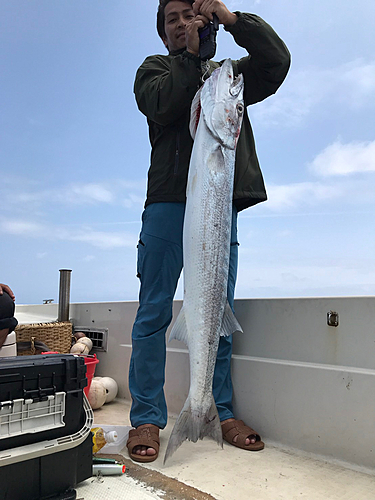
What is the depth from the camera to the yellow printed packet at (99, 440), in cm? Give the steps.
Edge pixels: (95, 427), (97, 452)
True size across the view ≈ 12.7 cm
Size in the image = √((97 - 95)² + (452 - 427)²) = 25 px
Focal length ≈ 420 px
Depth = focal length × true size / size in the image = 420 × 12.7 / 25 = 213.4 cm
